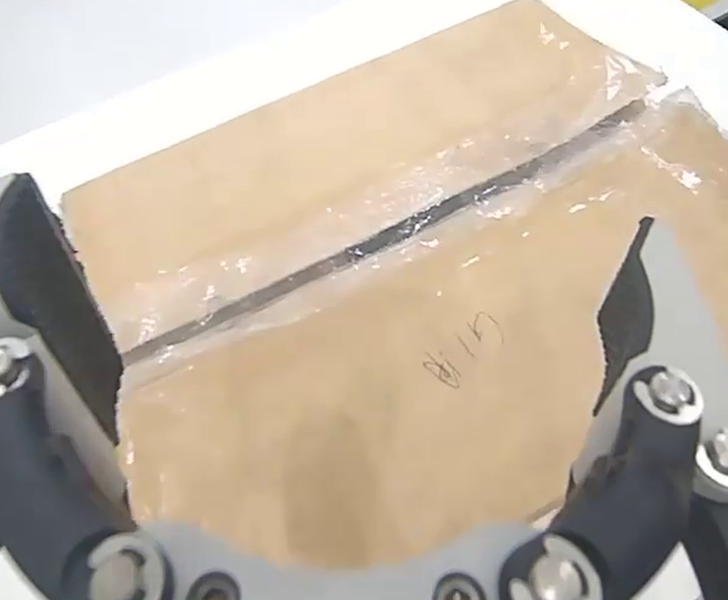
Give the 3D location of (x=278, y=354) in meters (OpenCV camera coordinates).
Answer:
(-0.036, 0.022, 0.250)

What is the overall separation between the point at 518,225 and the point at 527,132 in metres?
0.05

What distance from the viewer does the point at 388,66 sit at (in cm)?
32.4

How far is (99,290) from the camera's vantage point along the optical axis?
0.27 meters

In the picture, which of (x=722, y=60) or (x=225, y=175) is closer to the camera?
(x=225, y=175)

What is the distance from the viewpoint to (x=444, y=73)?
0.32 meters

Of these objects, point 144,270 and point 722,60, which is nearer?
point 144,270

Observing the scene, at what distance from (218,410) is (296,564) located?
0.06 metres

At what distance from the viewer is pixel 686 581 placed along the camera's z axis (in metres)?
0.35

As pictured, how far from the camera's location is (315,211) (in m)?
0.28

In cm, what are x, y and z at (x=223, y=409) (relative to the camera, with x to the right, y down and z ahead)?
(-5.7, 4.4, 24.4)

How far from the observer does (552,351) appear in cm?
24.3

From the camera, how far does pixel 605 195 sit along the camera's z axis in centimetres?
26.5

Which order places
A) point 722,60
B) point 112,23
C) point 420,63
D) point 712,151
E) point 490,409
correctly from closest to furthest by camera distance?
point 490,409
point 712,151
point 420,63
point 722,60
point 112,23

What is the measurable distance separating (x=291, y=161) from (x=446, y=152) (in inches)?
3.14

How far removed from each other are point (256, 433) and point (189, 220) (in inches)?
4.34

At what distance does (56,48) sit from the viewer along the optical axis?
1.55 meters

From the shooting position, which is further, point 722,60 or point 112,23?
point 112,23

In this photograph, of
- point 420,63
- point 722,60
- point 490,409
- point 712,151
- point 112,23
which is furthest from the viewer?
point 112,23

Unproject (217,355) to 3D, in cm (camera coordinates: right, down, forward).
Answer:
(-6.2, 2.3, 25.2)

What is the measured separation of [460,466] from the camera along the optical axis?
229 mm

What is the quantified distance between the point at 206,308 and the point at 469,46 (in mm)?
211

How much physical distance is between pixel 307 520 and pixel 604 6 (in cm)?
57.6
